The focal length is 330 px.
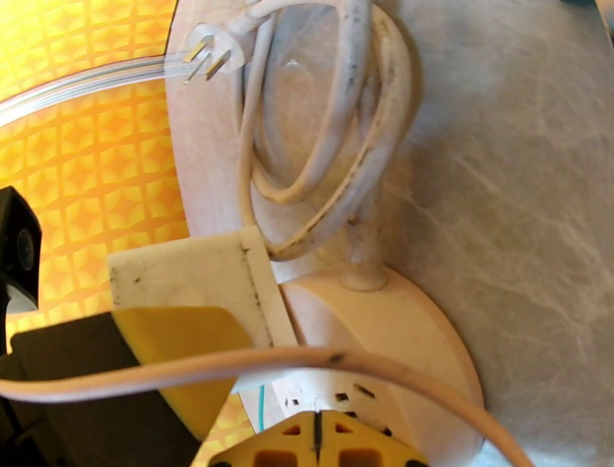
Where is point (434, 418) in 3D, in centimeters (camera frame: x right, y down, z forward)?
(3.0, 4.3, 7.1)

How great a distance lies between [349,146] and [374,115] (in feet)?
0.078

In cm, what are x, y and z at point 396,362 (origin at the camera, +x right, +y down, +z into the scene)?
(1.9, 2.7, 7.4)

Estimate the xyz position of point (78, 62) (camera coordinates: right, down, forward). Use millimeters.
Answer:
(-401, -316, 340)

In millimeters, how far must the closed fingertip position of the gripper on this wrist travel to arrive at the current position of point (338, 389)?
8

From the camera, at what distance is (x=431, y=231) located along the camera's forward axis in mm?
84

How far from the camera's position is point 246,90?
0.481 feet

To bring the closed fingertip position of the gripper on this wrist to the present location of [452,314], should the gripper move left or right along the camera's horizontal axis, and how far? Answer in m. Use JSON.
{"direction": "right", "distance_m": 0.036}

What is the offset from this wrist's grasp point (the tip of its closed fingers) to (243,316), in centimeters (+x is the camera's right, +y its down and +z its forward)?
(-2.5, -2.9, 0.5)

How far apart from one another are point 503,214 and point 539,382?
0.044 meters

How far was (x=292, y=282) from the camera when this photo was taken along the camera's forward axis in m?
0.102

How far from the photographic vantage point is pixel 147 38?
37.6 cm

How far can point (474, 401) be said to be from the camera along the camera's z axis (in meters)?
0.075

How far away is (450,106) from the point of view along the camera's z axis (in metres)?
0.067

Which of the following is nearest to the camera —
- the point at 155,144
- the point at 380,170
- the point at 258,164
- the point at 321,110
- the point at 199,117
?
the point at 380,170

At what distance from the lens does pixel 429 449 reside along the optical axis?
0.068 metres

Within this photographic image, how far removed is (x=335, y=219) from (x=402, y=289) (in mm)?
28

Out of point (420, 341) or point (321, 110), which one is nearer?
point (420, 341)

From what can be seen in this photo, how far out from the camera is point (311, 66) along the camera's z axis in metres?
0.108

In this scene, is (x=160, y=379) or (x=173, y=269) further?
(x=173, y=269)

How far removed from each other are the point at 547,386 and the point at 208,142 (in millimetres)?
275

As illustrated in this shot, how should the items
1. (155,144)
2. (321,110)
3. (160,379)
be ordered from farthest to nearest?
(155,144) > (321,110) > (160,379)

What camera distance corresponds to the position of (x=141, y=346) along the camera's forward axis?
0.202 feet

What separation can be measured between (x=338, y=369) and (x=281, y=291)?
0.124ft

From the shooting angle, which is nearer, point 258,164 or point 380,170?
point 380,170

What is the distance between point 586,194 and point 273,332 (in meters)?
0.091

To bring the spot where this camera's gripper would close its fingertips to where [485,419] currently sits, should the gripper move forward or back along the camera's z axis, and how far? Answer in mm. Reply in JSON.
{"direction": "back", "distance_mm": 20}
